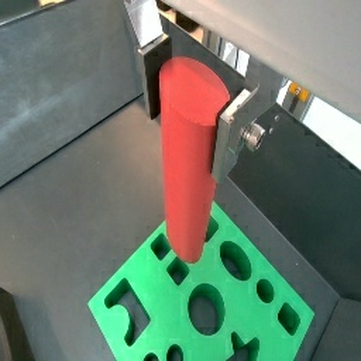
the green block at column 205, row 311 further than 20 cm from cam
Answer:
yes
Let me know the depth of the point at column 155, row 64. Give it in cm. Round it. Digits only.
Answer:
14
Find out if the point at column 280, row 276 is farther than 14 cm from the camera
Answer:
yes
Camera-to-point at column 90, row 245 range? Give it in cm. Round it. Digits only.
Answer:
39
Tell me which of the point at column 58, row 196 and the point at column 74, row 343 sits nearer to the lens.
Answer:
point at column 74, row 343
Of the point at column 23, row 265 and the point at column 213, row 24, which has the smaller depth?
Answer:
point at column 213, row 24
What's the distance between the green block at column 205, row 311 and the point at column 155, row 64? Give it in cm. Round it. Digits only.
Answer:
31
